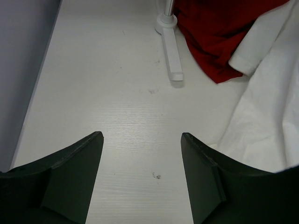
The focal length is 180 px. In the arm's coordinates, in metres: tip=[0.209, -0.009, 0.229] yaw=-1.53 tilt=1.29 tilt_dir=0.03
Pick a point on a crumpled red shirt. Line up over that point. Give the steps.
Crumpled red shirt: pixel (219, 37)
Going straight down, the gripper lands at: (142, 169)
Error right in the image ≈ 0.175 m
Error up in the image ≈ 0.289 m
Image right, in the arm's axes = (cos(yaw), sin(yaw)) = (cos(-1.53), sin(-1.53)) = (0.041, -0.999)
Image up, in the arm's axes = (-sin(yaw), cos(yaw)) = (0.999, 0.041)
Move = error right · image right + error up · image up = 0.175 · (0.041, -0.999) + 0.289 · (0.999, 0.041) = (0.296, -0.163) m
New position = tip + move = (0.209, -0.009) + (0.296, -0.163) = (0.505, -0.172) m
Distance to move = √(0.296² + (-0.163)²) = 0.338 m
Lined up before the move (within 0.02 m)? 0.338 ≥ 0.02, so no
